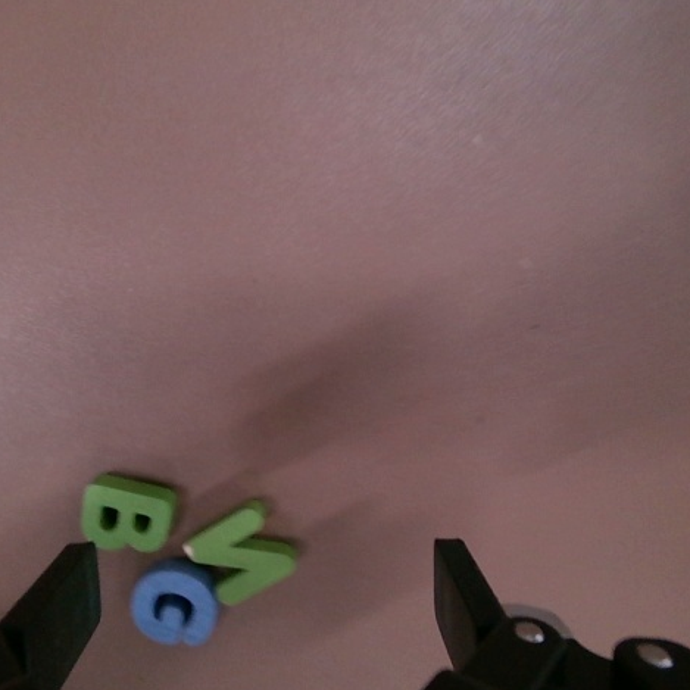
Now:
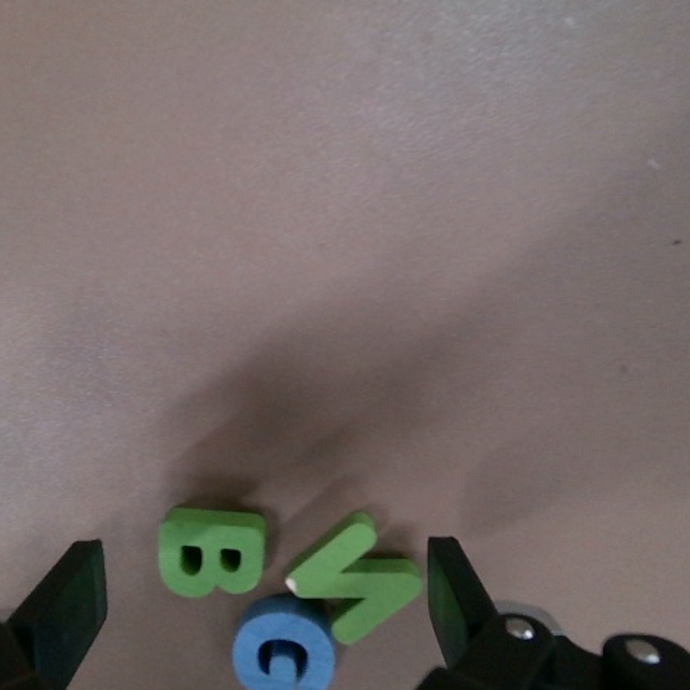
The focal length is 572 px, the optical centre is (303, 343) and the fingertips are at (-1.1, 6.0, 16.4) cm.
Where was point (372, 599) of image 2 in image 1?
[253, 572]
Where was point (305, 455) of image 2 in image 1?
[217, 447]
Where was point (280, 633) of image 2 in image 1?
[174, 588]
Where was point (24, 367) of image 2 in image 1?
out of view
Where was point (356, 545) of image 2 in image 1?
[246, 526]
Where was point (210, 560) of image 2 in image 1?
[124, 521]
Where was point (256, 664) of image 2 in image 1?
[151, 611]
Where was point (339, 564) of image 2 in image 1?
[230, 539]
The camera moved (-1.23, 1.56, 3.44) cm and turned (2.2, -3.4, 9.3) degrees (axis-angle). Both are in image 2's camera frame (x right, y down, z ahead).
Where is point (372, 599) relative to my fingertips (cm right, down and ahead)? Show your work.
Match in image 1: (253, 572)
Lens distortion: small
Without the rotation = (253, 572) rotated by (-2.2, 3.4, -9.3) degrees = (326, 600)
Disparity in x = 326 − 372 = -46 px
Pixels from centre = 326 − 303 = 23 px
Depth = (focal length × move right − pixels from centre × move ahead) ÷ disparity = (572 × (-1.23) − 23 × 3.44) ÷ (-46) = (-703.56 − 79.12) ÷ (-46) = -782.68 ÷ (-46) = 17.0 cm
Right of the camera = (x − centre x) × depth ÷ focal length = (372 − 303) × 17.0 ÷ 572 = 2.1 cm
Down from the camera = (y − centre y) × depth ÷ focal length = (599 − 343) × 17.0 ÷ 572 = 7.6 cm
From the fingertips = (right, down, depth) − fingertips = (2.1, 7.6, 17.0) − (-1.1, 6.0, 16.4) = (3.2, 1.6, 0.6) cm
Would the fingertips close on that exact spot? maybe
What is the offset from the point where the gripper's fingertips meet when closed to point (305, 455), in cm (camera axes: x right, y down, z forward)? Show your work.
Match in image 1: (217, 447)
Lens distortion: small
Without the rotation = (217, 447) rotated by (-2.2, 3.4, -9.3) degrees = (270, 479)
Disparity in x = 270 − 305 = -35 px
Pixels from centre = 270 − 303 = -33 px
Depth = (focal length × move right − pixels from centre × move ahead) ÷ disparity = (572 × (-1.23) − (-33) × 3.44) ÷ (-35) = (-703.56 − (-113.52)) ÷ (-35) = -590.04 ÷ (-35) = 16.9 cm
Right of the camera = (x − centre x) × depth ÷ focal length = (305 − 303) × 16.9 ÷ 572 = 0.1 cm
Down from the camera = (y − centre y) × depth ÷ focal length = (455 − 343) × 16.9 ÷ 572 = 3.3 cm
From the fingertips = (right, down, depth) − fingertips = (0.1, 3.3, 16.9) − (-1.1, 6.0, 16.4) = (1.2, -2.7, 0.5) cm
Would the fingertips close on that exact spot? no
